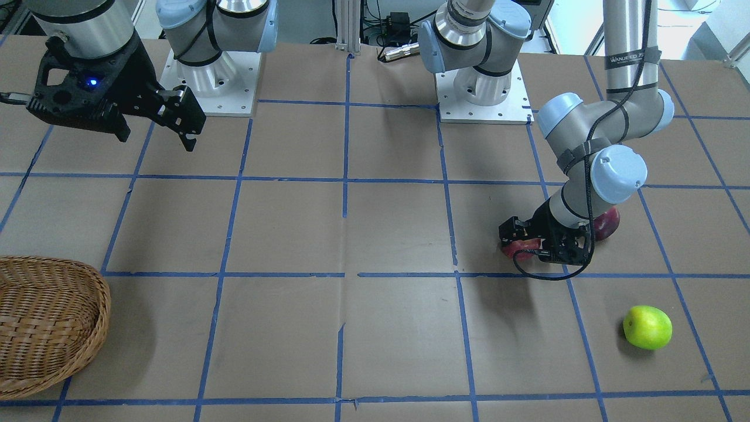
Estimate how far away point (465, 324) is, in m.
0.81
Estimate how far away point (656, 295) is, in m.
0.86
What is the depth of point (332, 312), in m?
0.81
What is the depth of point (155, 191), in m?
0.93
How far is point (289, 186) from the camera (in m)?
0.96
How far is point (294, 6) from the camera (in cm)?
233.7
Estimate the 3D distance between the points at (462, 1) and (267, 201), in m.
0.58
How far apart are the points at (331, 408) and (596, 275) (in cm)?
61.2
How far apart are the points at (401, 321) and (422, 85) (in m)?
0.67
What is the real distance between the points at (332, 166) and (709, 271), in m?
0.88
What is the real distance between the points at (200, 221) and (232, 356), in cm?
30.9
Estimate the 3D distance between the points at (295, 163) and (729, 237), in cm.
102.7
